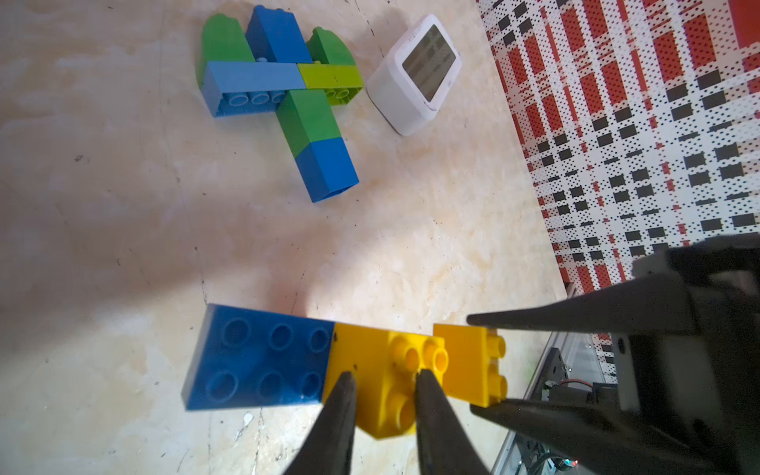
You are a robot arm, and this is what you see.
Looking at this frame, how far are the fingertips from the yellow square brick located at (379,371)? 0.8 cm.
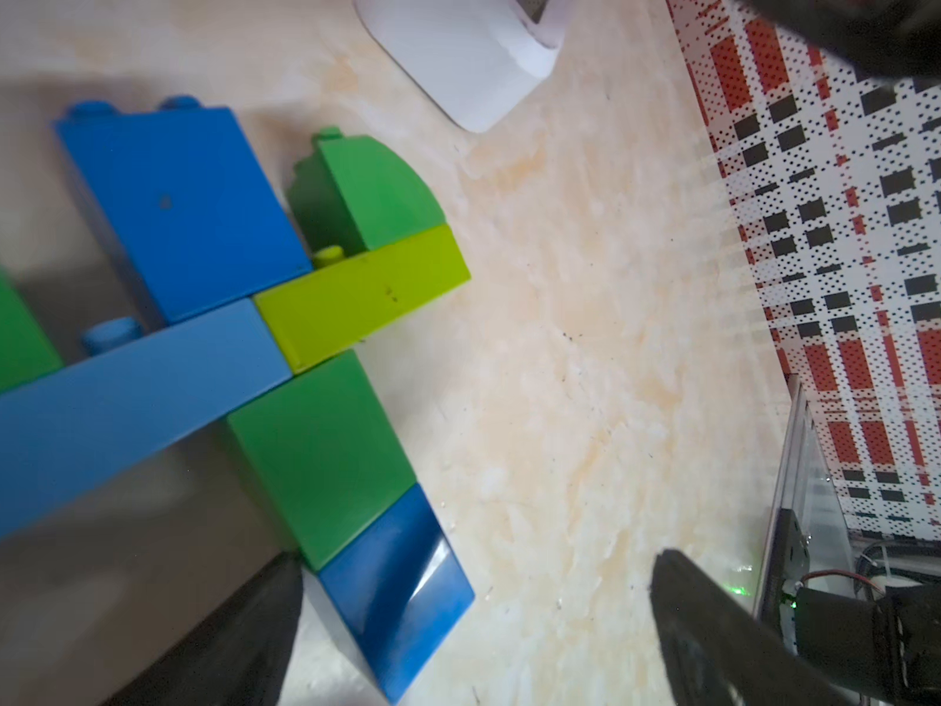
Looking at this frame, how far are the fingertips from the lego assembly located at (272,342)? 7.0 cm.
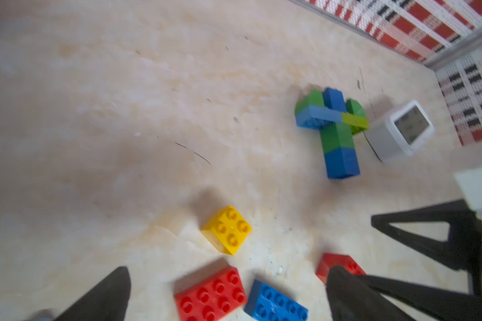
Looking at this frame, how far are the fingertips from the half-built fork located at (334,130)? 28.9 cm.
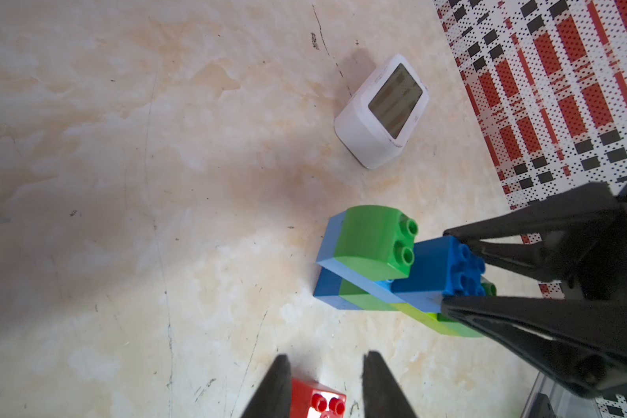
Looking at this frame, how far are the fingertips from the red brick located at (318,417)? 11.9 cm.
